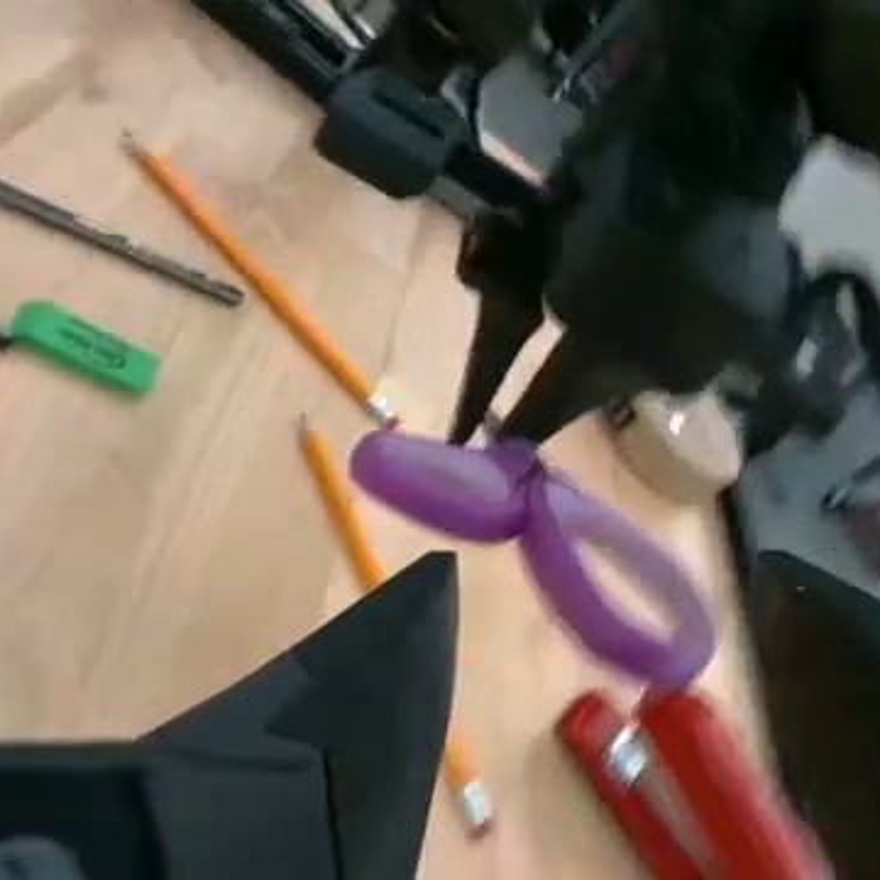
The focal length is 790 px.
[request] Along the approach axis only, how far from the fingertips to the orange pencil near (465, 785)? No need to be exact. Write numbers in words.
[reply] one hundred forty-four millimetres
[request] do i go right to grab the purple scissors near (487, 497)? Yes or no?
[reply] no
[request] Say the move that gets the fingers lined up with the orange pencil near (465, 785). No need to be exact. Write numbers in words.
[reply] left thirty-six millimetres / down one hundred seventy-seven millimetres
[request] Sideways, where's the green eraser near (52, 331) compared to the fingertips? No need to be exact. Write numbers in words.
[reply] left one hundred eighty-four millimetres
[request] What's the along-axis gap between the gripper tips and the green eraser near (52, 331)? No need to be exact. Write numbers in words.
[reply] one hundred eighty-six millimetres
